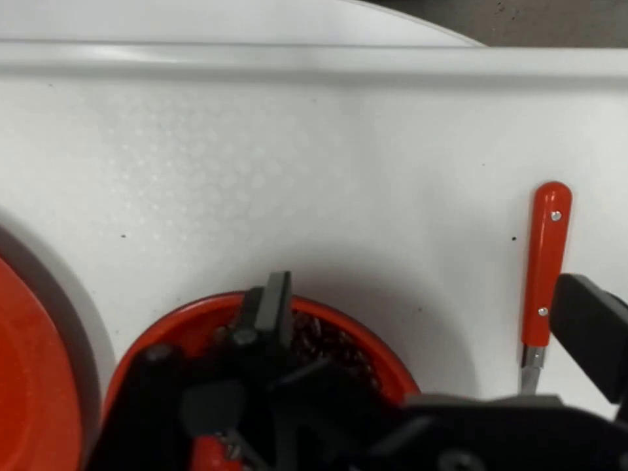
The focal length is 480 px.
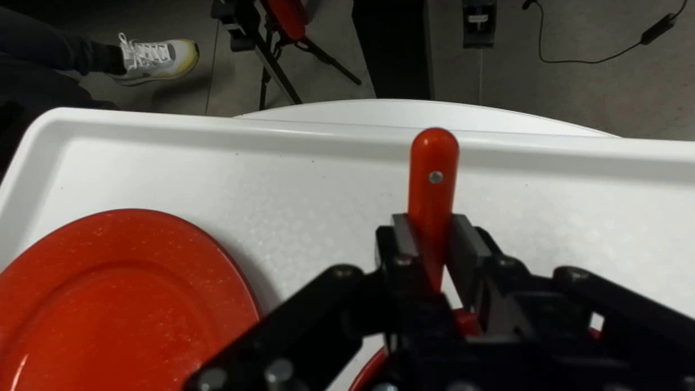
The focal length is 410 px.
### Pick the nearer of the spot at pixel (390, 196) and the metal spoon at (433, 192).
metal spoon at (433, 192)

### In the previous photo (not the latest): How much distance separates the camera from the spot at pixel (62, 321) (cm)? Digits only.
29.8

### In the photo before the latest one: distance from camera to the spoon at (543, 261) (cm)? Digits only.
25.3

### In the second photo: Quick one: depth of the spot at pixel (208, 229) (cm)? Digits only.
30.8

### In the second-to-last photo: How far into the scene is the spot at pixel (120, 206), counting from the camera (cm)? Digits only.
27.9

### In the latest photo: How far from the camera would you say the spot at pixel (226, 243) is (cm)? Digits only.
30.2

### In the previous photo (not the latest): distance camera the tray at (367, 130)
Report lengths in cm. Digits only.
25.6

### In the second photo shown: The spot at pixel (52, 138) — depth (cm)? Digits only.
35.2

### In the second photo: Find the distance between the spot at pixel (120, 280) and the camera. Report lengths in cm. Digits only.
29.8

